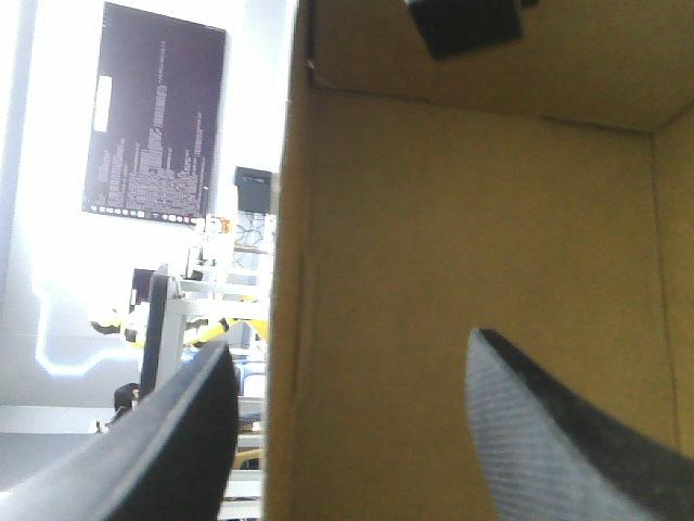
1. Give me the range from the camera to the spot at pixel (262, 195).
12.3 ft
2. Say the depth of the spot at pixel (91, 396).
12.3 ft
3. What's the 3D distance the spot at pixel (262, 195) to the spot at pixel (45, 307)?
5.5 ft
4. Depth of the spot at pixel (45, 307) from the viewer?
12.1 ft
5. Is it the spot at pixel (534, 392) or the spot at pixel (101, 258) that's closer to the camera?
the spot at pixel (534, 392)
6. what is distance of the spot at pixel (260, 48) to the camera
13.0 ft
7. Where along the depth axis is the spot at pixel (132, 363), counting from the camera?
12.4 ft
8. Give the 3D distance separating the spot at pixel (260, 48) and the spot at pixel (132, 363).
8.0 ft
